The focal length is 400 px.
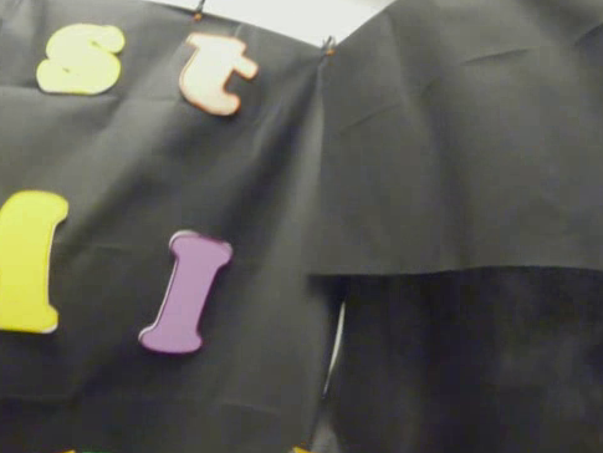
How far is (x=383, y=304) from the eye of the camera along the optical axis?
786 mm

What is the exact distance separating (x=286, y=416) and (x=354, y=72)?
92.9 cm

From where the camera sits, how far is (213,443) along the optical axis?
29.69 inches

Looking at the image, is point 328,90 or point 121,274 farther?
point 328,90

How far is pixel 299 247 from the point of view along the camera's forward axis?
2.906ft

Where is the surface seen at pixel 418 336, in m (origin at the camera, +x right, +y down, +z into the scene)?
(0.223, 0.215, 0.688)

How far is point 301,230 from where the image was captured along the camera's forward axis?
89.5cm

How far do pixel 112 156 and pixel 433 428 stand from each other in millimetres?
833

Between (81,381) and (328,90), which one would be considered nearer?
(81,381)

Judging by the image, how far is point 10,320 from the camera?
58.6 centimetres

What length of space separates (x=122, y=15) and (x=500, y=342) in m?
1.067

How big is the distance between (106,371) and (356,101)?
861mm

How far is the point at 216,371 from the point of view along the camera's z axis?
0.779m

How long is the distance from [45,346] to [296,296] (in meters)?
0.540

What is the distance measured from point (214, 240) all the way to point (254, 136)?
0.287m

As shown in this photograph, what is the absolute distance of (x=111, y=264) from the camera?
0.702m

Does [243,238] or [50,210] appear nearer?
[50,210]

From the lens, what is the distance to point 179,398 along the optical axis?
734mm

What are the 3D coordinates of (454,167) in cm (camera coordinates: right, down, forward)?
(25.5, -11.9, 61.9)

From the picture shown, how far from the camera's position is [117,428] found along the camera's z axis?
663 millimetres

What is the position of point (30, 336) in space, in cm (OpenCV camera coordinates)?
(-50.9, 22.8, 60.5)
